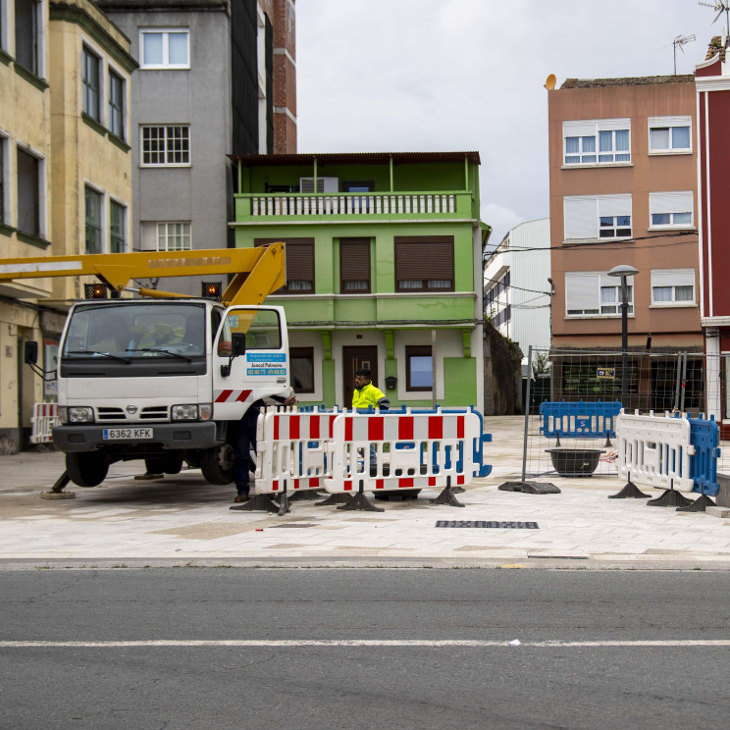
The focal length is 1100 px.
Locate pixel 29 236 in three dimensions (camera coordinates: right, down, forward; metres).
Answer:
(-7.38, -2.82, 24.59)

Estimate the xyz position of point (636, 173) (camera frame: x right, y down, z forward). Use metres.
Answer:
(9.95, -7.04, 40.00)

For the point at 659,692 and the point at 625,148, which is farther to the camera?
the point at 625,148

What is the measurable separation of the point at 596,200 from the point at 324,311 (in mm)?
10777

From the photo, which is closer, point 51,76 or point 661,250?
point 51,76

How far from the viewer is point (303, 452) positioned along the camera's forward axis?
13001 mm

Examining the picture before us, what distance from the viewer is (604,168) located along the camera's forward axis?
4002 cm

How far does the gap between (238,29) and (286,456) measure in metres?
31.5

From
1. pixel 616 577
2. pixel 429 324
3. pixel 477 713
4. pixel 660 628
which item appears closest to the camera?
pixel 477 713

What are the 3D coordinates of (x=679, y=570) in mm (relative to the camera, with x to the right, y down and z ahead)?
(2517, 1646, 8692)

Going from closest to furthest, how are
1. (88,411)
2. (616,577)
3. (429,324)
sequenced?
(616,577)
(88,411)
(429,324)

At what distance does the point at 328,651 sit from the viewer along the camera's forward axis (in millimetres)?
5858

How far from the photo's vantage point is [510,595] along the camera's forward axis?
7.52 m

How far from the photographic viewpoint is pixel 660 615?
22.1ft

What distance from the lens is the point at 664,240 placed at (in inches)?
1566

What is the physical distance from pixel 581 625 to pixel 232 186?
35532 millimetres

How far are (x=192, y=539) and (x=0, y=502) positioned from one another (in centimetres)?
473

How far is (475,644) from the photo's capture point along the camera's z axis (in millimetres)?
5985

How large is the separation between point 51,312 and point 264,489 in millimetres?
15363

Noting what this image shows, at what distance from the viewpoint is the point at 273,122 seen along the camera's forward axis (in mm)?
51801

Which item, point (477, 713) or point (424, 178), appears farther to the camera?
point (424, 178)

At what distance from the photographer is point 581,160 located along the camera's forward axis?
40152 millimetres

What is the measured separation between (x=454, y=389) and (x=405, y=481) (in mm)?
26430
